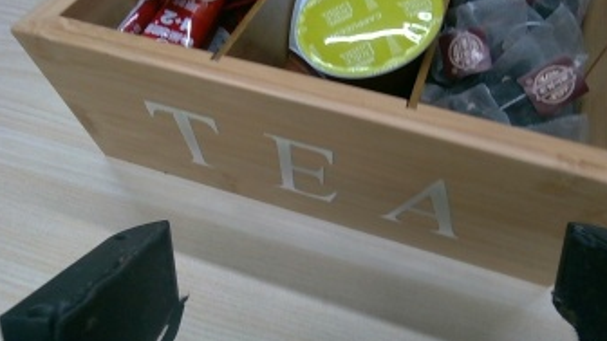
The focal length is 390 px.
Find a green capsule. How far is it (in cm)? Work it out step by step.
Location: (367, 27)
Edge pixels: (289, 36), (436, 36)
Apparent size = 436 - 289 = 147 px
Real size ≈ 5.4 cm
Depth = focal length × real size / apparent size = 390 × 5.4 / 147 = 14.3 cm
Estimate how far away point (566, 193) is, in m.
0.124
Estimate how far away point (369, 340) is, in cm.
16.2
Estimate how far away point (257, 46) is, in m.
0.160
